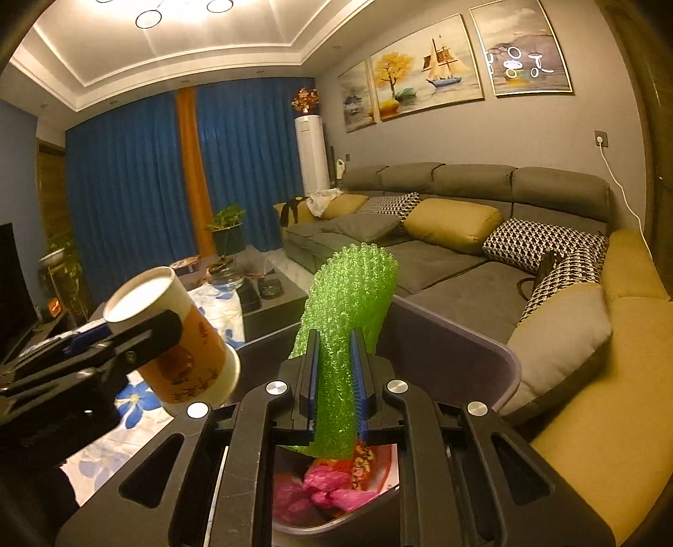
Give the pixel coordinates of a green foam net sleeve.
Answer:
[349, 303]

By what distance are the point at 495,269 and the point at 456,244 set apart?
1.082 ft

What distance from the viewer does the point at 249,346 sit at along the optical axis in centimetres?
28.1

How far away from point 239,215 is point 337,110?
7.442ft

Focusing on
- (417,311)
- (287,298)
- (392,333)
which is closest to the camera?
(417,311)

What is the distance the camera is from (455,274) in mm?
1129

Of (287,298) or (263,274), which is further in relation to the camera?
(263,274)

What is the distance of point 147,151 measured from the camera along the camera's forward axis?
88.49 inches

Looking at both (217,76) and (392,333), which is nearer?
(392,333)

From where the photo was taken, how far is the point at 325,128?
3.15 metres

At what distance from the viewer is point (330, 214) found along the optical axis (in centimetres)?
243.0

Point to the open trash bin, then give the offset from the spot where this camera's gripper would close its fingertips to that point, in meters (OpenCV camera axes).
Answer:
(463,349), offset (0.122, 0.035, 0.092)

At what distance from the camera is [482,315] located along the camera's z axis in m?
0.76

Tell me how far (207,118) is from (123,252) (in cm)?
193.2

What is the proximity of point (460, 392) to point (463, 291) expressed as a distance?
79.9 cm

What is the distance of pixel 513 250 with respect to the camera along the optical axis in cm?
101.7

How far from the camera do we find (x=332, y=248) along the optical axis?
1720 mm

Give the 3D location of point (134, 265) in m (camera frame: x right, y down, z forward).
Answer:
(-2.453, -0.118, 2.499)

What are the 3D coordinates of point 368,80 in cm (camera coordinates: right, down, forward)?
(35.1, -202.2, 214.2)
